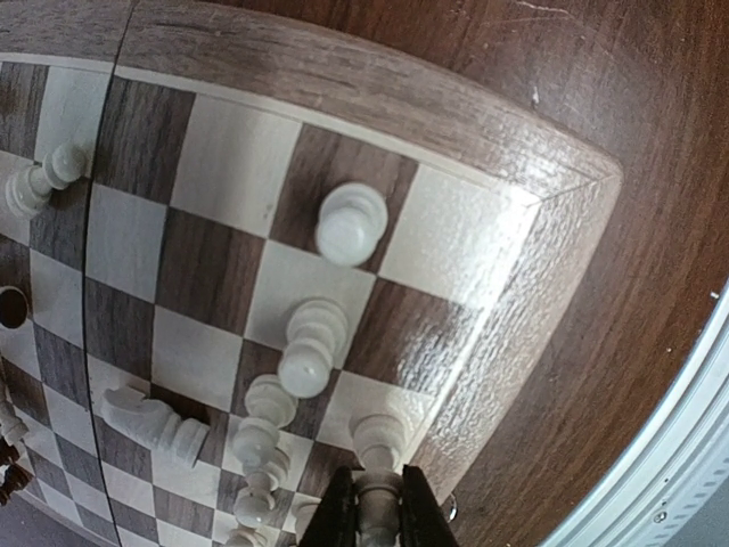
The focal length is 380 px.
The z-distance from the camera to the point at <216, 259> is 9.7 centimeters.
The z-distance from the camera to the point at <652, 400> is 14.3 centimeters.
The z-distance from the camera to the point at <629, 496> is 16.7 centimeters.
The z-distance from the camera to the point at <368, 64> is 7.9 centimeters.
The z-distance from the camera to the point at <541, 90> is 10.2 centimeters.
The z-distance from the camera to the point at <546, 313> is 10.1 centimeters.
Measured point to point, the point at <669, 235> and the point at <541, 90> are 7.5 centimeters apart.
